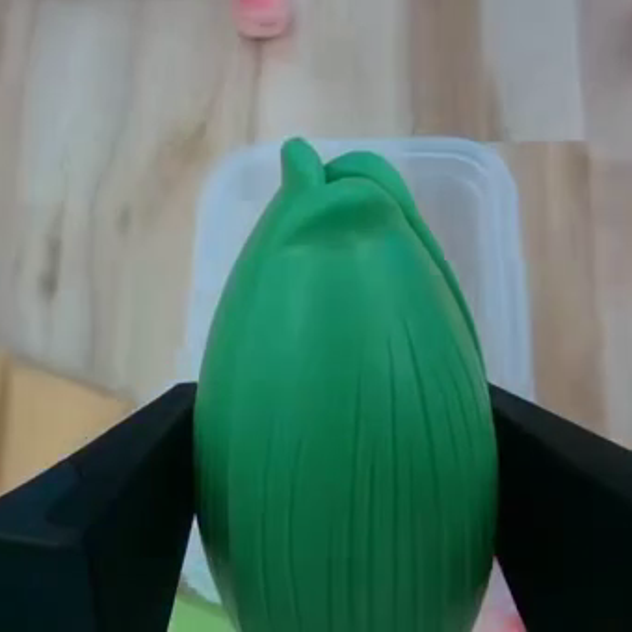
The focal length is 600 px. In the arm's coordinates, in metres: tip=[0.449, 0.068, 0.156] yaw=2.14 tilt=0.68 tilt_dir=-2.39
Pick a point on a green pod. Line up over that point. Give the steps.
Green pod: at (346, 443)
Where the gripper would land: (327, 408)
Gap right in the image ≈ 0.005 m
Gap up in the image ≈ -0.009 m
Image right, in the arm's axes = (cos(yaw), sin(yaw)) = (cos(2.14), sin(2.14)) = (-0.539, 0.842)
Image up, in the arm's axes = (-sin(yaw), cos(yaw)) = (-0.842, -0.539)
Move = gap right × image right + gap up × image up = 0.005 × (-0.539, 0.842) + (-0.009) × (-0.842, -0.539) = (0.005, 0.009) m
New position = tip + move = (0.449, 0.068) + (0.005, 0.009) = (0.454, 0.077) m
Distance to move = √(0.005² + 0.009²) = 0.010 m
Already lined up (within 0.02 m)? 0.010 < 0.02, so yes
